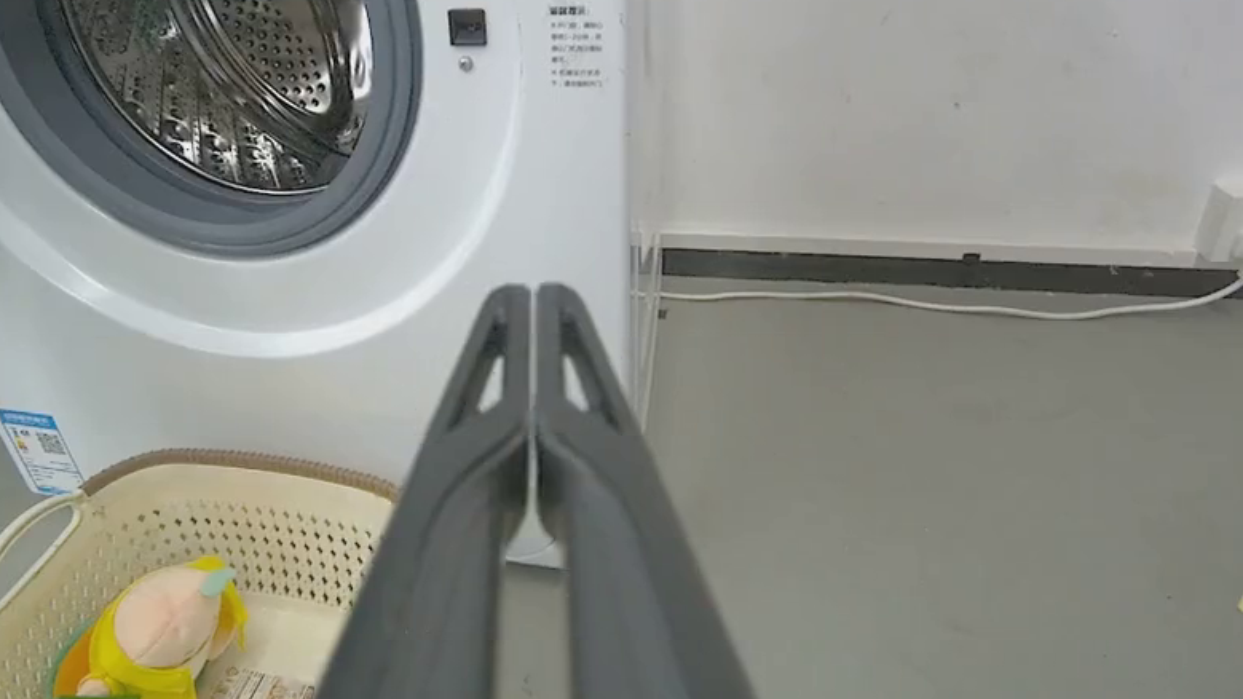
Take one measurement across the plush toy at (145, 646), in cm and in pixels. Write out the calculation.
True size ≈ 8.5 cm
Opposite edges: (105, 609), (196, 692)
Size in pixels = √((196 − 105)² + (692 − 609)²) = 123 px
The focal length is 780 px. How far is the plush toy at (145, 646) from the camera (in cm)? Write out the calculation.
Distance from the camera = focal length × true size / size in pixels = 780 × 8.5 / 123 = 53.9 cm
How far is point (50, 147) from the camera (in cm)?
59.0
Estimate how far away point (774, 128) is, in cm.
98.7
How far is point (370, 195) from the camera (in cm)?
54.3
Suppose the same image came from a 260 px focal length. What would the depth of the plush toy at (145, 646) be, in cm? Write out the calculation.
Distance from the camera = focal length × true size / size in pixels = 260 × 8.5 / 123 = 18.0 cm
